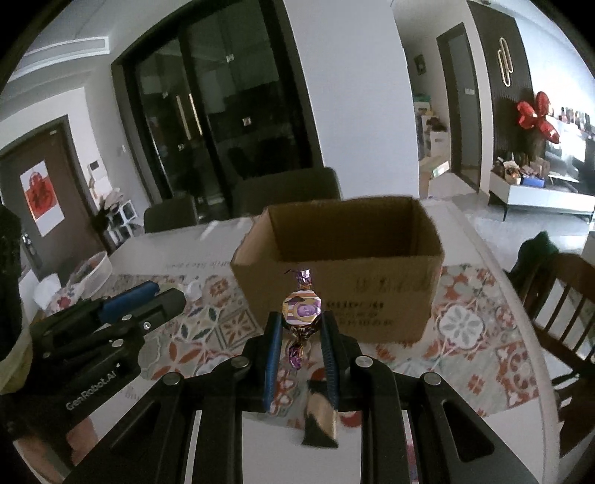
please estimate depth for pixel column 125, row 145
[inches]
54.5 in
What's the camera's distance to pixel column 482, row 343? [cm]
22.8 cm
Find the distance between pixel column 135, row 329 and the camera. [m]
0.089 m
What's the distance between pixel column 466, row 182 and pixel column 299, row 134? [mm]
2413 mm
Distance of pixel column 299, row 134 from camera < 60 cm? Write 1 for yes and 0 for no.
0
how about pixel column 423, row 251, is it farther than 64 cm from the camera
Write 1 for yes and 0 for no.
0
